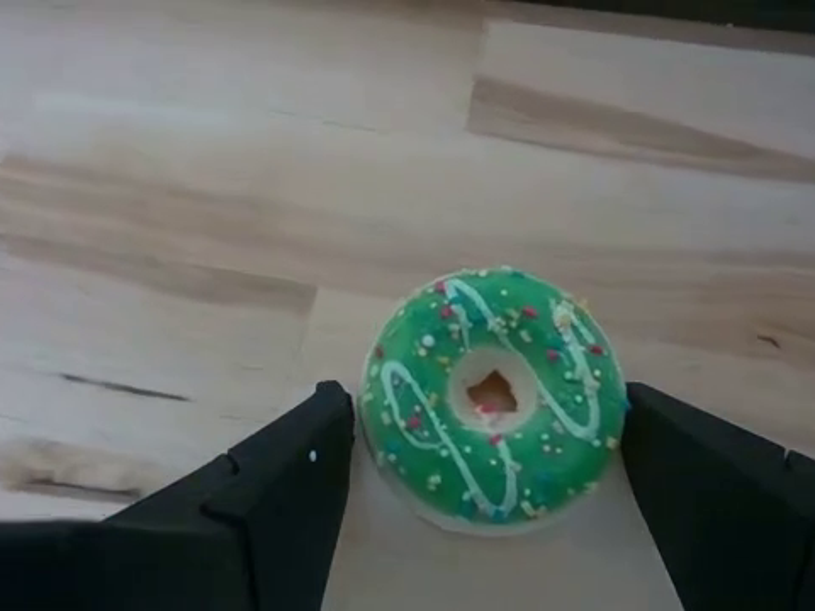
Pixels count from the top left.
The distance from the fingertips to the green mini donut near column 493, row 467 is 2 centimetres.
